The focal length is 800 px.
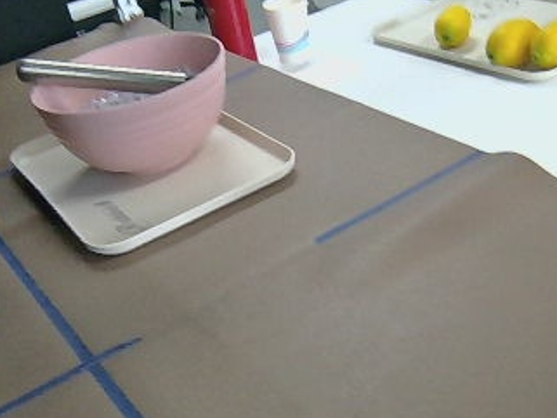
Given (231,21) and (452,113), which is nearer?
(452,113)

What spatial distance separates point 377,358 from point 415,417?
62mm

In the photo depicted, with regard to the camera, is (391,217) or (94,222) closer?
(391,217)

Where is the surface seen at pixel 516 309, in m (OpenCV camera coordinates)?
(0.164, 0.069, 0.545)

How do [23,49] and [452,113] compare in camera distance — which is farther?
[23,49]

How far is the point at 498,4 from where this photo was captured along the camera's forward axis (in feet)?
4.51

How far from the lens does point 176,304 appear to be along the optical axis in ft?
2.08

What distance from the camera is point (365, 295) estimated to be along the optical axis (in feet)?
1.95

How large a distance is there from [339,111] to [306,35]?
488mm

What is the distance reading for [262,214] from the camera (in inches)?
28.64

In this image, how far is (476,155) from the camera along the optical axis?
0.74 m

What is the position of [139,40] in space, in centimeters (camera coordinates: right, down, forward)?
(-14.9, -18.0, 89.3)

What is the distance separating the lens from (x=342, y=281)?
0.61m

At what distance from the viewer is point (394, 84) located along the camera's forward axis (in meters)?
1.17

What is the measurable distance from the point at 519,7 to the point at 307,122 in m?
0.63

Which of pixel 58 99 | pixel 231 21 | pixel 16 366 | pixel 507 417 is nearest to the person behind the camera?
pixel 507 417

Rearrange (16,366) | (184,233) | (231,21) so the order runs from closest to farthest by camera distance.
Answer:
(16,366), (184,233), (231,21)

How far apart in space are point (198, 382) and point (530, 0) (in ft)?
3.42

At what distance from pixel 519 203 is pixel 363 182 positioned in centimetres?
14.7

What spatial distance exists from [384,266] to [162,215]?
0.24 meters

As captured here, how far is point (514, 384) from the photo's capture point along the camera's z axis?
48.5 centimetres

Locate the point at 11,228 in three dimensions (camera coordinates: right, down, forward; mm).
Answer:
(-262, 20, 803)

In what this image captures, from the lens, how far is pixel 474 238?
0.63 m
